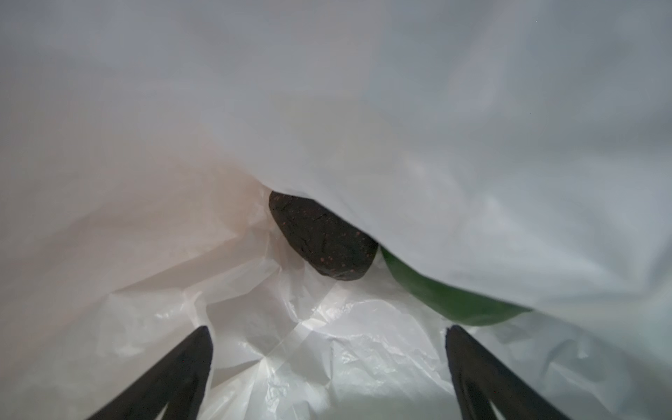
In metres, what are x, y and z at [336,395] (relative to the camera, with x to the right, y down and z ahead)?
(0.006, 0.135, 0.180)

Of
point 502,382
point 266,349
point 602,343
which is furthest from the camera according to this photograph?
point 266,349

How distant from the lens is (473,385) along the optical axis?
8.0cm

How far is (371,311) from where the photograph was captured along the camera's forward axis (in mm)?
184

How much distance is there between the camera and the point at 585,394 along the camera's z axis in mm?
142

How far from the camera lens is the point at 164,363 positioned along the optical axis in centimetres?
7.4

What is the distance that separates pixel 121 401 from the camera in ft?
0.20

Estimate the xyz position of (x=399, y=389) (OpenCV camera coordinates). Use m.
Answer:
(0.051, 0.123, 0.169)

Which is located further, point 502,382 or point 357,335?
point 357,335

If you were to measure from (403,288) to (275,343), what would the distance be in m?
0.12

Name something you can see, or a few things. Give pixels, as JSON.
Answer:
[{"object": "dark speckled fruit", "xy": [323, 239]}, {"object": "green fruit", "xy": [436, 294]}]

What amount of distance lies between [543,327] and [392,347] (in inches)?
3.88

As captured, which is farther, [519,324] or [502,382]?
[519,324]

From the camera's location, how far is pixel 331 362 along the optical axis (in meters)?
0.18

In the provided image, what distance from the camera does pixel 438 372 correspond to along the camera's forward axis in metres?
0.17

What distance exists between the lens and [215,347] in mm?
212

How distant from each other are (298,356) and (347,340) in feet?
0.14

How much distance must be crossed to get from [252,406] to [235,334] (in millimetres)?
54
